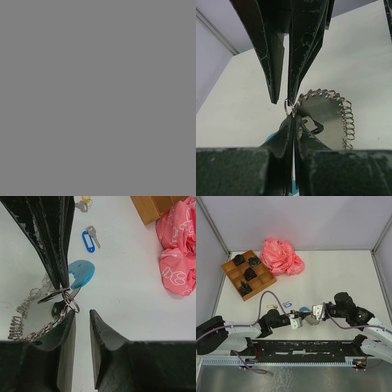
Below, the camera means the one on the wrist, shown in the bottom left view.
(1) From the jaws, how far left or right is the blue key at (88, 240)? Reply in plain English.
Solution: The lateral move that lines the hand up with the blue key at (88, 240) is 1.1 cm to the right.
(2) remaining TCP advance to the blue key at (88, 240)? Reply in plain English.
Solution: Ignoring sideways offset, the blue key at (88, 240) is ahead of the fingertips along the tool axis by 23.2 cm.
